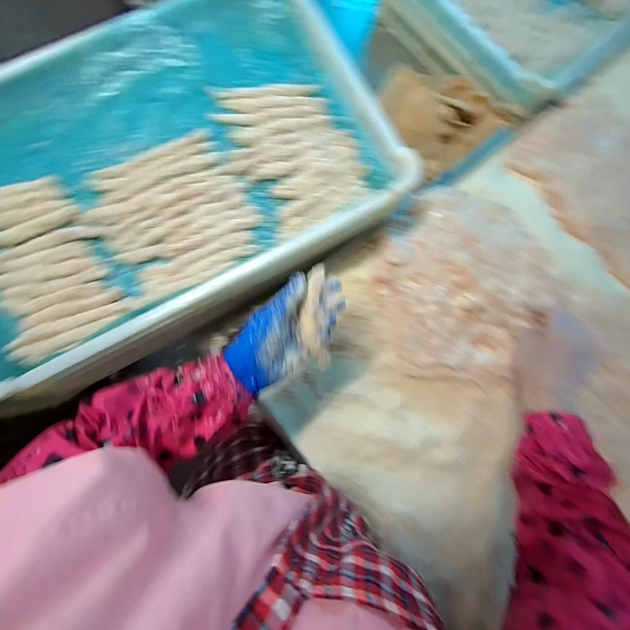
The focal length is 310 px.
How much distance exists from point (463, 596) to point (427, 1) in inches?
36.65

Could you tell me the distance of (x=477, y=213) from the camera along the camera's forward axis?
47.8 cm

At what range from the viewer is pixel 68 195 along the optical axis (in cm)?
41.5

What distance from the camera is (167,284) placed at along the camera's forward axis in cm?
39.4

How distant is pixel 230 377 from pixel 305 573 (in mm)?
160

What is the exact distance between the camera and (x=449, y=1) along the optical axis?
20.42 inches

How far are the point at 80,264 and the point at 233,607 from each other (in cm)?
41.5

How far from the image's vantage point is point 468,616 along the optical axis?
41.8cm

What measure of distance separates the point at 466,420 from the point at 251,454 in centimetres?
31.1

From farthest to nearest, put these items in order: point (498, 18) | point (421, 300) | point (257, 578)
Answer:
point (498, 18), point (421, 300), point (257, 578)

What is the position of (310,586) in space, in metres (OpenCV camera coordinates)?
(-0.003, 0.182, 0.208)

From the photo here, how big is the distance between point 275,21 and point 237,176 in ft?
0.791

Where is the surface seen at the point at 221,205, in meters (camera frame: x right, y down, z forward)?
(-0.125, -0.147, 0.417)

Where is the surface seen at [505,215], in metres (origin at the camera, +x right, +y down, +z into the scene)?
(0.287, -0.150, 0.470)

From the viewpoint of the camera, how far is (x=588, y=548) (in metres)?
0.284

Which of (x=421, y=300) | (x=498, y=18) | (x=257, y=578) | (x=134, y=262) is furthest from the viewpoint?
(x=498, y=18)

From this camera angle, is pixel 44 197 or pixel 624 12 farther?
pixel 624 12

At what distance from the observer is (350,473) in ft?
1.448

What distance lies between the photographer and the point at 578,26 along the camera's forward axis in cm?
55.4

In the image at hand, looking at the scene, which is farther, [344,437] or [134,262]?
[344,437]

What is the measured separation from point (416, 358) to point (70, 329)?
0.461 m

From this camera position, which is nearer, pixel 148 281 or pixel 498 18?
pixel 148 281

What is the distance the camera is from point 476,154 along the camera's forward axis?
1.757 feet
